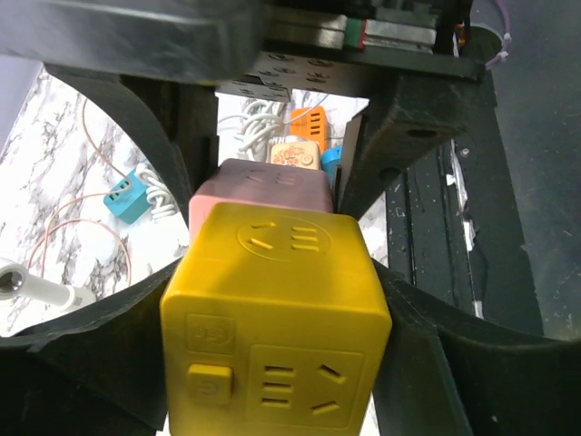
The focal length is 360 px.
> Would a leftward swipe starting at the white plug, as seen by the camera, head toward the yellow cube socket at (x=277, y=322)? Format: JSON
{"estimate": "no"}
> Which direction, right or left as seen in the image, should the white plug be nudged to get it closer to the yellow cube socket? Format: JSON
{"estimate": "right"}
